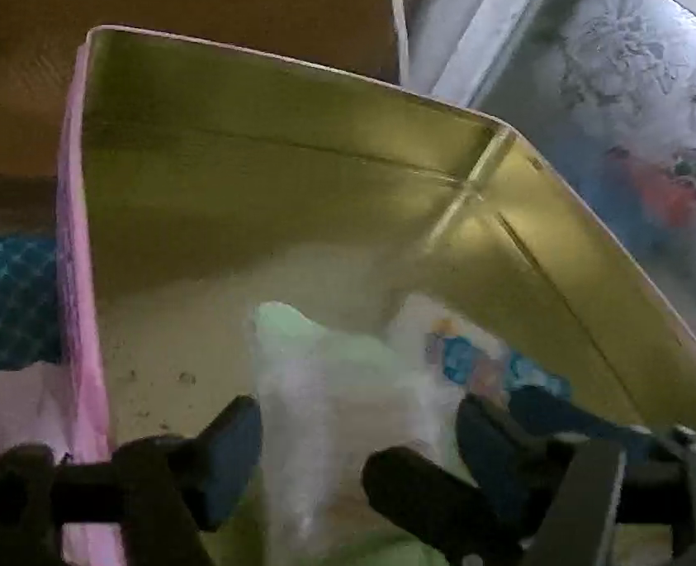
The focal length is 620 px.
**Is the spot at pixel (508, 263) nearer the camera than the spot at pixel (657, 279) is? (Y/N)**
Y

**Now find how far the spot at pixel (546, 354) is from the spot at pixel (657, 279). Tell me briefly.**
Roughly 199 millimeters in a straight line.

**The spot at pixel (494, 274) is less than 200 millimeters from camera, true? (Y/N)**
N

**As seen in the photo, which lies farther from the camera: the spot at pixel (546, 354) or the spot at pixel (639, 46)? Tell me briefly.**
Probably the spot at pixel (639, 46).

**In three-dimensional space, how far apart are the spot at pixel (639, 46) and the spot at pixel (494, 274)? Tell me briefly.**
Roughly 243 millimeters.

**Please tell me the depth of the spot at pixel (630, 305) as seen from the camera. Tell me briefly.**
Maybe 342 millimeters.

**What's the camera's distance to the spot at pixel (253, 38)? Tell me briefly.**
The depth is 397 millimeters.

